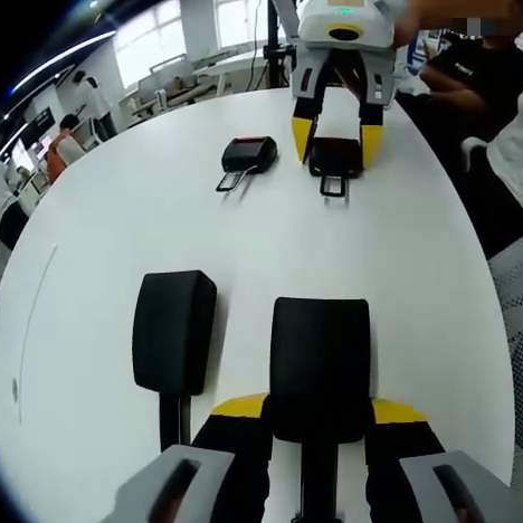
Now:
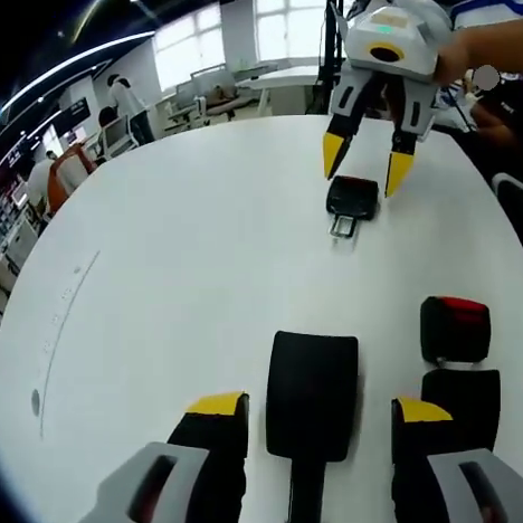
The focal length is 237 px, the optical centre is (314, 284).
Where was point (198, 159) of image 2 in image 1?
[136, 150]
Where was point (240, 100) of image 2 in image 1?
[200, 88]
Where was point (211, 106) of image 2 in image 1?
[172, 97]
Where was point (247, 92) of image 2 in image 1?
[206, 79]
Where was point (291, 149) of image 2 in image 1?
[212, 126]
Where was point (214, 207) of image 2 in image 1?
[136, 189]
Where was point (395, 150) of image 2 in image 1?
moved
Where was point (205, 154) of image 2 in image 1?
[142, 145]
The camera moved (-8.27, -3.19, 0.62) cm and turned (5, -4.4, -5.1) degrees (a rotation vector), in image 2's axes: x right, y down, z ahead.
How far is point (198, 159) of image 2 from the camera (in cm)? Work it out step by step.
Same point in image 1: (136, 150)
Lens distortion: too large to triangulate
Depth by eye ≈ 32.5 cm
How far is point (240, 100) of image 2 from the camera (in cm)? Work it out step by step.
Same point in image 1: (200, 88)
Lens distortion: too large to triangulate
Depth by eye ≈ 160.7 cm
